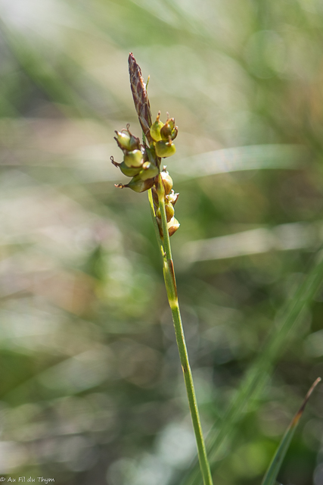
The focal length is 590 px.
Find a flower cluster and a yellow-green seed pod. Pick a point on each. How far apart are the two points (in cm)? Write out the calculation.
Flower cluster: at (149, 153), depth ≈ 8.4 cm
Yellow-green seed pod: at (156, 129), depth ≈ 8.3 cm
Gap in the image plane ≈ 0.4 cm
Depth gap = 8.4 - 8.3 = 0.1 cm
Distance = √(gap in the image plane² + depth gap²) = √(0.4² + 0.1²) = 0.4 cm
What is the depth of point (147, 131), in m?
0.084
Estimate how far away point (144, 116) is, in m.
0.081
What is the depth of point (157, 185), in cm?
8.4
